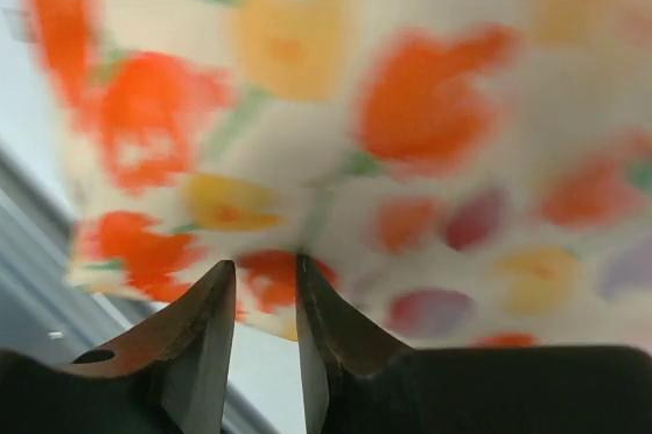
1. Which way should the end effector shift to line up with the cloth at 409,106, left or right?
right
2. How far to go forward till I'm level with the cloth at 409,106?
roughly 1.9 cm
